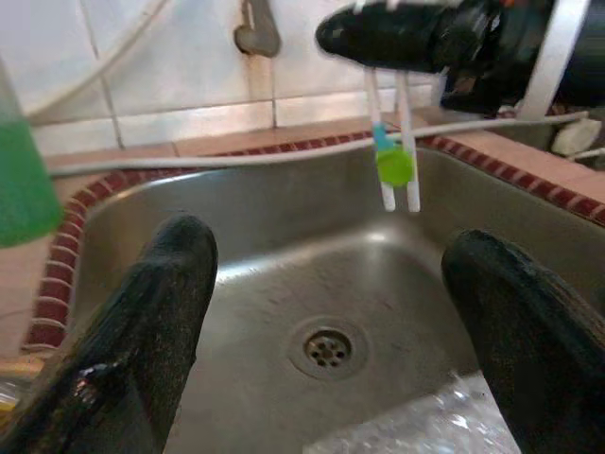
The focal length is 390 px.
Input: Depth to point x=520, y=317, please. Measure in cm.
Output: around 7.1 cm
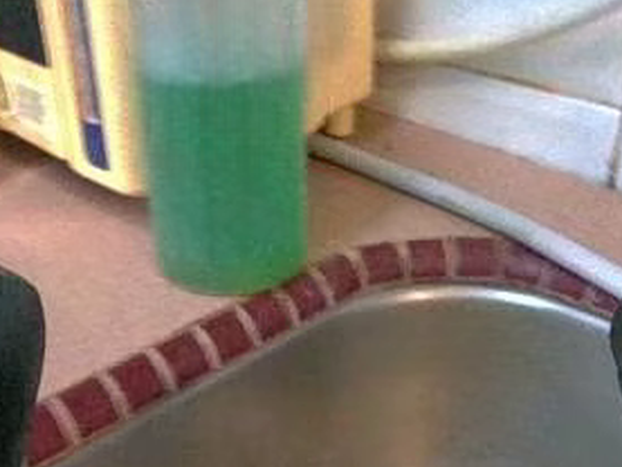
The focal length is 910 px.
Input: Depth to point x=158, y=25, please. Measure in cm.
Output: around 28.7 cm
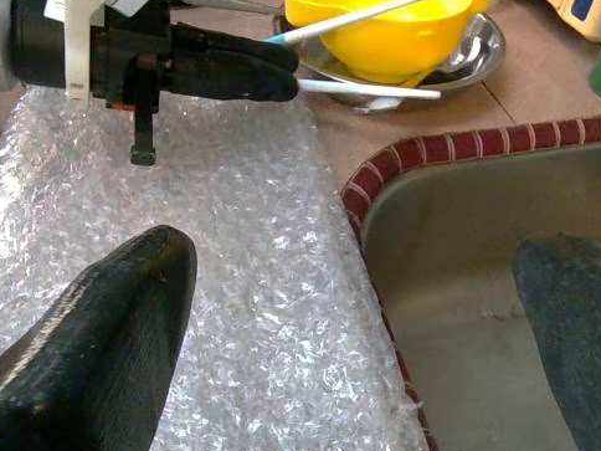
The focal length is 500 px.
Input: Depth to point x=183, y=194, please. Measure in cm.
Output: around 25.4 cm
